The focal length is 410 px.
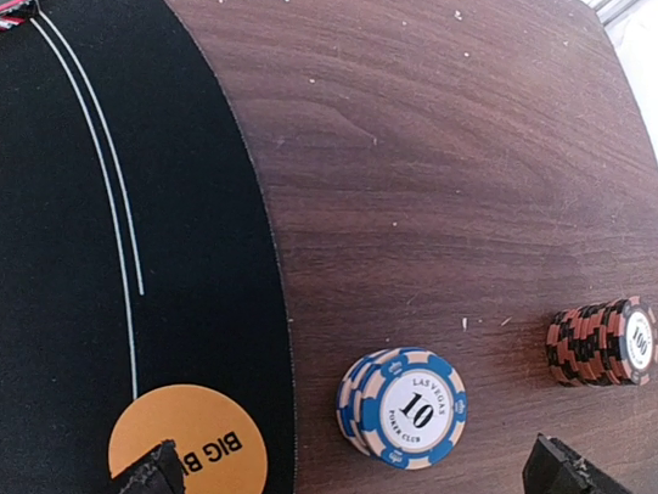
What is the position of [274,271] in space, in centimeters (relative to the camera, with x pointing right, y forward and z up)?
(-1.8, 13.6, -0.8)

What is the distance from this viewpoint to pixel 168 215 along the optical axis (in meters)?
0.13

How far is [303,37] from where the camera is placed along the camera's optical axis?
17.2 cm

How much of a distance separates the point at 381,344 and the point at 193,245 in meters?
0.07

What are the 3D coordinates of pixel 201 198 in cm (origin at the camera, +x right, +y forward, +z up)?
(-4.3, 13.5, 1.6)

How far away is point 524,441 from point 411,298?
8.6 cm

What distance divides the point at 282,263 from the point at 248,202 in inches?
0.94

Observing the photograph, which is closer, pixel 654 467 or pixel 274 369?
pixel 274 369

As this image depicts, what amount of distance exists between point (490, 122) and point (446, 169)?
4.9 cm

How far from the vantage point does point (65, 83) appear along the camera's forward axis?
4.99 inches

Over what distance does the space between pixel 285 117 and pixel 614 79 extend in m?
0.32

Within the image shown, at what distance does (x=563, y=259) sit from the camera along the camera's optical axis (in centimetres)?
19.2

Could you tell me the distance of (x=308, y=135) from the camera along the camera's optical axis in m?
0.16

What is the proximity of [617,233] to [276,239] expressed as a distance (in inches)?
8.49

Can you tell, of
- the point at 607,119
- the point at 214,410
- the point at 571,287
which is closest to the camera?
the point at 214,410

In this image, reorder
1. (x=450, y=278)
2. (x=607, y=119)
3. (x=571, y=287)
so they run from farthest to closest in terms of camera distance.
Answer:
1. (x=607, y=119)
2. (x=571, y=287)
3. (x=450, y=278)

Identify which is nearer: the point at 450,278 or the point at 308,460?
the point at 308,460

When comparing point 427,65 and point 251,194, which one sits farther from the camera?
point 427,65

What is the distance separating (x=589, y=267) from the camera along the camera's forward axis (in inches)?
7.82

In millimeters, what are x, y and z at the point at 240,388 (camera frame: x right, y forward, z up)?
(-28, 122, -44)

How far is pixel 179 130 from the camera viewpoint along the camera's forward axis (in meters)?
0.14

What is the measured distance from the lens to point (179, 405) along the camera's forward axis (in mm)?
111

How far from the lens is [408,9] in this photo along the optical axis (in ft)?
0.67
